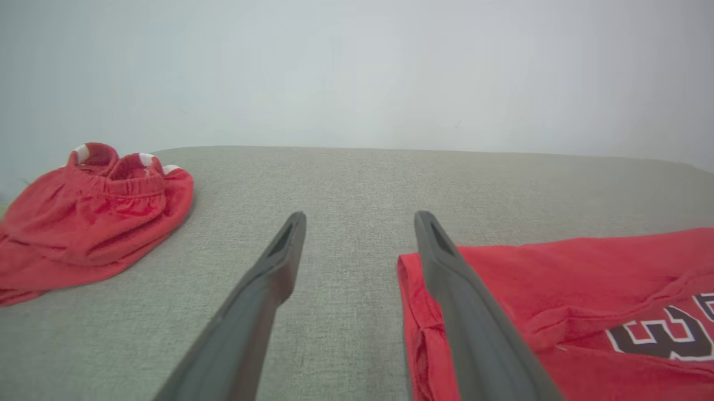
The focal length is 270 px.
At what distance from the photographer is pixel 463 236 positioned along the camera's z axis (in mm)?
250

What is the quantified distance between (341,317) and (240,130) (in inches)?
20.07

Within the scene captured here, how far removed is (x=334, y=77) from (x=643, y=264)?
0.517 meters

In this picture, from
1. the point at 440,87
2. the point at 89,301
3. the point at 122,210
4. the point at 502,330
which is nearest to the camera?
the point at 502,330

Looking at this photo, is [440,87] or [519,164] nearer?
[519,164]

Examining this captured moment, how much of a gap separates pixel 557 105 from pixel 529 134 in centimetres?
7.7

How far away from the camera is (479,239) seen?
0.249 meters

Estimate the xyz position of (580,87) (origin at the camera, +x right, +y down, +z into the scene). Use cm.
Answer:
(47.2, -26.5, 54.8)

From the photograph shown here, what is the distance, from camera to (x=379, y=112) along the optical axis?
1.841 ft

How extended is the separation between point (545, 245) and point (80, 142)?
852 mm

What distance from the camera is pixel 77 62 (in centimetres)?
47.9

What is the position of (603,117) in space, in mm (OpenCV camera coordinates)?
(558, -215, 584)

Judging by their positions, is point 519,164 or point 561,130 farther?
point 561,130

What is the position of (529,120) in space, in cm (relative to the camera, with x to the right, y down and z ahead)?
(37.9, -20.4, 58.3)

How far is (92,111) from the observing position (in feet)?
1.732

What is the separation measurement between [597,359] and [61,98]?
2.907 feet

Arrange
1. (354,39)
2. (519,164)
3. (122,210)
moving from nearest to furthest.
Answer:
(122,210), (519,164), (354,39)

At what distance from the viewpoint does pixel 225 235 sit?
244mm

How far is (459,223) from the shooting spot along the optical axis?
0.871 feet

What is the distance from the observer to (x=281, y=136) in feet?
1.895

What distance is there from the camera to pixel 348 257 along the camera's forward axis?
0.226 m

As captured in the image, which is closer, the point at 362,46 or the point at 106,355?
the point at 106,355

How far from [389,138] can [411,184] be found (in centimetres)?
29.9
